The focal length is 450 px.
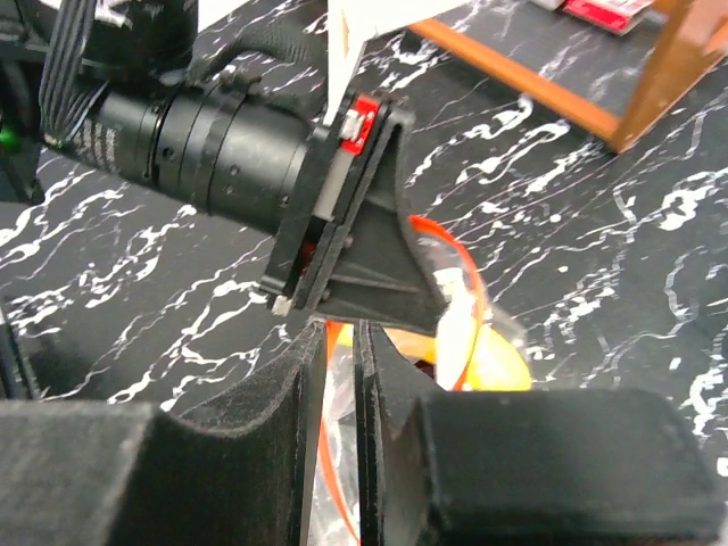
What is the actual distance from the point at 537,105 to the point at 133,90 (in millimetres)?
385

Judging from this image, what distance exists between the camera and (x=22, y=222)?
48.8cm

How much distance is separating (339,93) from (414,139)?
0.977ft

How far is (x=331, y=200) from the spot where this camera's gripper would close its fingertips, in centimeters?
5.6

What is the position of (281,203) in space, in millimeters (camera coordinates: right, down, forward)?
(-34, -31, 184)

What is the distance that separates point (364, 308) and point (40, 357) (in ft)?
1.170

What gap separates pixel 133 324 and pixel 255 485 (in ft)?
1.294

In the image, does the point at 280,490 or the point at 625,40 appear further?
the point at 625,40

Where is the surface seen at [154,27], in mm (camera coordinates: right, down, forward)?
(-69, -82, 145)

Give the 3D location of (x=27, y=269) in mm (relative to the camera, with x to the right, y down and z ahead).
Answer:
(-348, -9, 457)

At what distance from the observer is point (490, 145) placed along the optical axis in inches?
16.82

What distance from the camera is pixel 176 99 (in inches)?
6.92

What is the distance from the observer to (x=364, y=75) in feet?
1.629

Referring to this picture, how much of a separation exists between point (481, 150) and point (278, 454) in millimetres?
399

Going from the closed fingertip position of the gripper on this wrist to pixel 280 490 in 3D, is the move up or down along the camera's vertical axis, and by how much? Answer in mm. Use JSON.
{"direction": "down", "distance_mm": 23}

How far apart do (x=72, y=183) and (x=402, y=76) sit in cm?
38.8

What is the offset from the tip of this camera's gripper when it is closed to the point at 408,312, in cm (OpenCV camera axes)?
(3.0, 0.1, 7.6)

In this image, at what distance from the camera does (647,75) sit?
1.048 feet

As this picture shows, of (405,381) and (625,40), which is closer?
(405,381)

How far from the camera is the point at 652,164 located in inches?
15.34

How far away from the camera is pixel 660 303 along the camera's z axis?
1.107 ft

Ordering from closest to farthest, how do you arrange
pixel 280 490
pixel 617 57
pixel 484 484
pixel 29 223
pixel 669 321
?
pixel 484 484, pixel 280 490, pixel 669 321, pixel 617 57, pixel 29 223

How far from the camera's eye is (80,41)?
145 millimetres

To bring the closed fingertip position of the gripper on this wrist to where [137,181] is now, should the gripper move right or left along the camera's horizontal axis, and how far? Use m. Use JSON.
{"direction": "left", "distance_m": 0.089}

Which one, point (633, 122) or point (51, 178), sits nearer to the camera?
point (633, 122)

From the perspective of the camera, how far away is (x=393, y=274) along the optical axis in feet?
0.700

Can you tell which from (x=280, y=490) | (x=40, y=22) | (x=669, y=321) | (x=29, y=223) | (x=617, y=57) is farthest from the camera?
(x=29, y=223)
